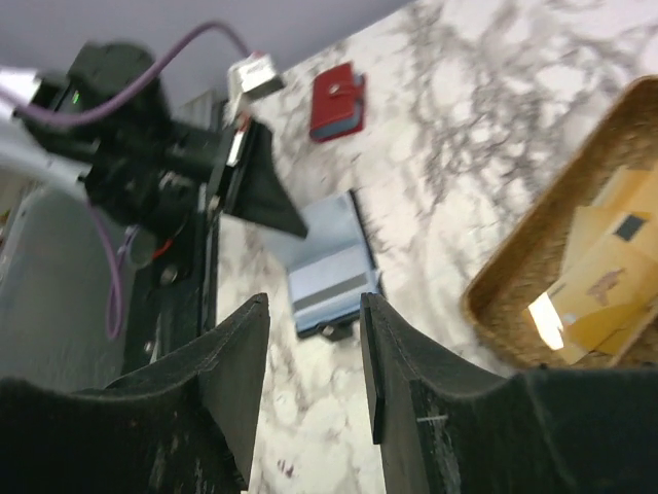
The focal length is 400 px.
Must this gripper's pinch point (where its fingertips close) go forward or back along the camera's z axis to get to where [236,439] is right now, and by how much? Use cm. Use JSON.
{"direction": "back", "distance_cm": 4.6}

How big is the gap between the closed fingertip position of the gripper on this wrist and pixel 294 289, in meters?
0.30

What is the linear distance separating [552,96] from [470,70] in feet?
0.36

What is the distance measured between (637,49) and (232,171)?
0.42 meters

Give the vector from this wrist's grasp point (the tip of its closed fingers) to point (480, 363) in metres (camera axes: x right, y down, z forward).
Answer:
(0.131, 0.077, 0.191)

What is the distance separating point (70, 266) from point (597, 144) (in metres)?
0.79

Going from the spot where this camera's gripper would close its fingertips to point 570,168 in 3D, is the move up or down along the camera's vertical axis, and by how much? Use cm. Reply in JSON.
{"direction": "up", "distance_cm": 8.4}

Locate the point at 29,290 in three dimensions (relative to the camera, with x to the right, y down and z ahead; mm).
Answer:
(-558, 75, 733)

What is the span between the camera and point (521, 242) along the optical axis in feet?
1.07

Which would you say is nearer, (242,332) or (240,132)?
(242,332)

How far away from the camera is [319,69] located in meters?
0.63

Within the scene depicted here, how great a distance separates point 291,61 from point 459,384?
741mm

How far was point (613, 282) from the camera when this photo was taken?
0.31 m

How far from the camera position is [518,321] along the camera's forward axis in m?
0.34

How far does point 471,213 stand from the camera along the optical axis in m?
0.41

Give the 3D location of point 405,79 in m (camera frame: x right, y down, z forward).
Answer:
(0.097, -0.226, 0.533)

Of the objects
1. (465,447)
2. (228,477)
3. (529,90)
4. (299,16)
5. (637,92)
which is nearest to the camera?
(465,447)

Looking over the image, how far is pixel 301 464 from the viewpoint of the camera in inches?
14.58

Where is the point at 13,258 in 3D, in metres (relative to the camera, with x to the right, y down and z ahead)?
(-0.651, 0.018, 0.814)

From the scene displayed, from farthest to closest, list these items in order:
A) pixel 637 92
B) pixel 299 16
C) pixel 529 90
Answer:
pixel 299 16
pixel 529 90
pixel 637 92

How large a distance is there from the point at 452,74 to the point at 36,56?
0.66 metres

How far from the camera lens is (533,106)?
0.43 m

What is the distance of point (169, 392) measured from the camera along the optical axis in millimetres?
64

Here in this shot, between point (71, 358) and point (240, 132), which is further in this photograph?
point (71, 358)

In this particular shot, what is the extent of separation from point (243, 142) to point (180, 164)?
67 mm

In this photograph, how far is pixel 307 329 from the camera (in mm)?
421

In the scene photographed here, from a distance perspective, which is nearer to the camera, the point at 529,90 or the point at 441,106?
the point at 529,90
